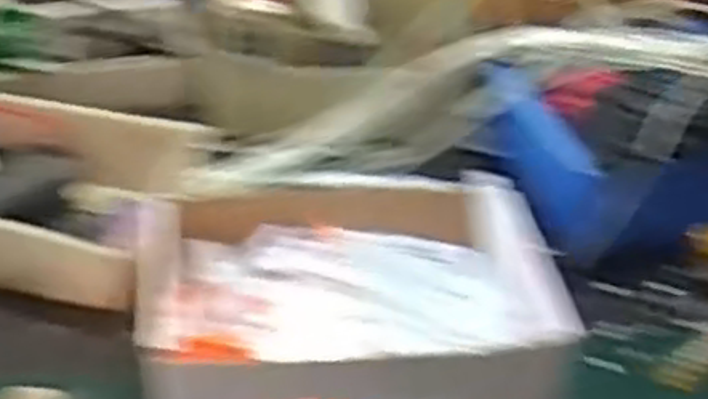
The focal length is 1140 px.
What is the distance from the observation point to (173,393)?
2.029ft

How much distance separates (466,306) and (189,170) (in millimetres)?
270

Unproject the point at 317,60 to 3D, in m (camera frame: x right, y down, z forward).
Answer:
(-0.031, -0.118, 0.973)

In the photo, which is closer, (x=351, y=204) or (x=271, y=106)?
(x=351, y=204)

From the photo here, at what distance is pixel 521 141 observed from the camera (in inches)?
34.99

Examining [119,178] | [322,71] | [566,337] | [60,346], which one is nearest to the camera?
[566,337]

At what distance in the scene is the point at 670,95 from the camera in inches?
32.82

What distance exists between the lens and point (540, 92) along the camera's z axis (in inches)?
35.58

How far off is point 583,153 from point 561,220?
61 millimetres

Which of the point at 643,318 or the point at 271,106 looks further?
the point at 271,106

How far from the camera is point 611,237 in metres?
0.810

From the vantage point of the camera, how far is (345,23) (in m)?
0.998

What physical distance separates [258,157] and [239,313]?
29.2 centimetres

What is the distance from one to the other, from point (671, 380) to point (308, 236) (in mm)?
260

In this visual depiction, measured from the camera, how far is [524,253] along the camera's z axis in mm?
756

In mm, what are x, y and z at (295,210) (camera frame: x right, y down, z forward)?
(-44, 8, 850)

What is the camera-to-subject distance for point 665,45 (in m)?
0.945

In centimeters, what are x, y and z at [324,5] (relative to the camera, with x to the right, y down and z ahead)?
(-2.6, -16.8, 100.2)

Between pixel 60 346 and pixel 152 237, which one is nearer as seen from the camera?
pixel 152 237

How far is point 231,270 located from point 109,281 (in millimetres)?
87

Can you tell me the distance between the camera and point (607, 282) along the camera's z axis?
2.725 feet

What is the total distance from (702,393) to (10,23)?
0.675 meters

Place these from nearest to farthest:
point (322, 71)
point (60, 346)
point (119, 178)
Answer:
point (60, 346) < point (119, 178) < point (322, 71)
